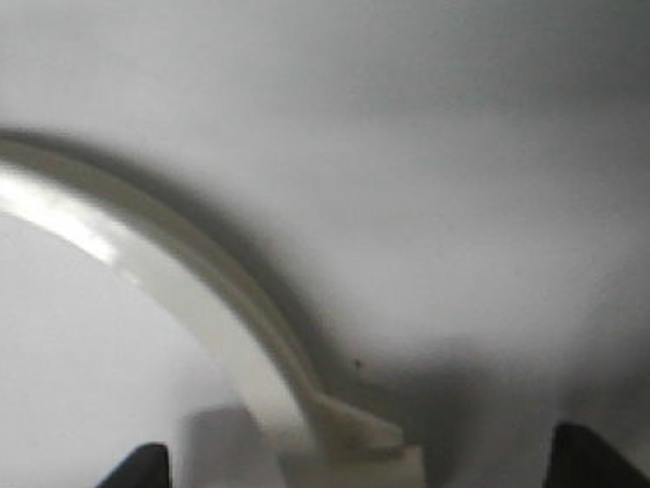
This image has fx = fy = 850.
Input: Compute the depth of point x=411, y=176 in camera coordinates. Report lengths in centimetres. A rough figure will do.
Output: 12 centimetres, roughly.
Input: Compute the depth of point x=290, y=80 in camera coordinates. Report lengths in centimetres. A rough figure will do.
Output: 12 centimetres, roughly.
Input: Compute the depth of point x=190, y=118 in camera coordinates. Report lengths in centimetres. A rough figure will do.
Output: 12 centimetres, roughly.
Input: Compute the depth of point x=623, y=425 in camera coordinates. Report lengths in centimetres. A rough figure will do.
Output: 13 centimetres, roughly.
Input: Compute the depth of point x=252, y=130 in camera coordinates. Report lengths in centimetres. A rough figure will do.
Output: 12 centimetres, roughly.
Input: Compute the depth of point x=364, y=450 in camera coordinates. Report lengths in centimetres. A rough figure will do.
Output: 12 centimetres, roughly.
